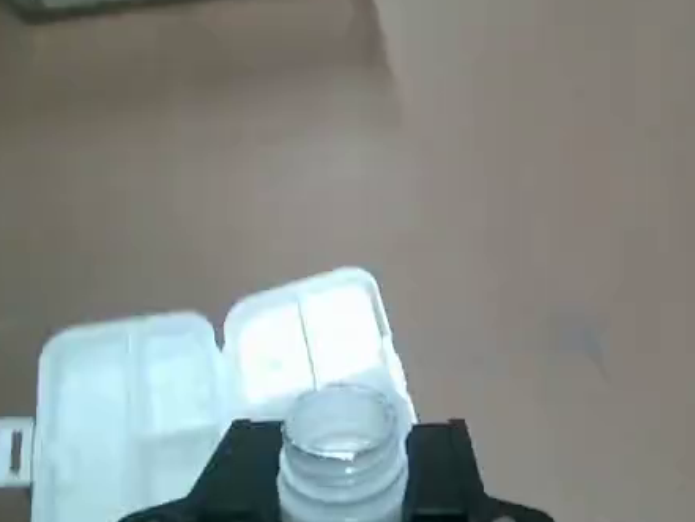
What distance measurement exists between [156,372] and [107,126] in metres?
0.177

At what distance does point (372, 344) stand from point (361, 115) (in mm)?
158

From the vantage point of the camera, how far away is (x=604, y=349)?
28.4 centimetres

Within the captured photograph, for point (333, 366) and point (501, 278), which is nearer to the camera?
point (333, 366)

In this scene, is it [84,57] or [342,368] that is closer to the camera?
[342,368]

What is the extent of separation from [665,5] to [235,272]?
0.344 m

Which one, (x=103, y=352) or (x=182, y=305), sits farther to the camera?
(x=182, y=305)

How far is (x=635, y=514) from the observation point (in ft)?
0.807

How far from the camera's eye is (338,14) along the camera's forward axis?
0.421m

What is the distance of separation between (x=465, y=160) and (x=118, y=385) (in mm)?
216

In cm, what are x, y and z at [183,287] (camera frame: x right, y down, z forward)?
(-8.3, 1.4, 31.8)

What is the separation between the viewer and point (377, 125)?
36.6 cm

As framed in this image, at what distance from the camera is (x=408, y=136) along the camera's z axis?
36.0 centimetres

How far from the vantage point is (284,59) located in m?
0.401

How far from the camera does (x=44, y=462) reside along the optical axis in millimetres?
251

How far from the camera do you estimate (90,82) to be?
0.401m

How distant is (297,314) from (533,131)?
0.181m

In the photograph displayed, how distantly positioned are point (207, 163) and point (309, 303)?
4.83 inches

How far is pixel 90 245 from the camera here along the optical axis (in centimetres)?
33.6

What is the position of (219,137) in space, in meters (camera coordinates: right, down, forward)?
(-0.076, -0.074, 0.370)

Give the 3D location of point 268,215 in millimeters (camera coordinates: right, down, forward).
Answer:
(-43, -25, 338)

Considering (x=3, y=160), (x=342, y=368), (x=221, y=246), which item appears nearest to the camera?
(x=342, y=368)

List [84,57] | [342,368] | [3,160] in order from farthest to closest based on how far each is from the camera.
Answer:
[84,57], [3,160], [342,368]
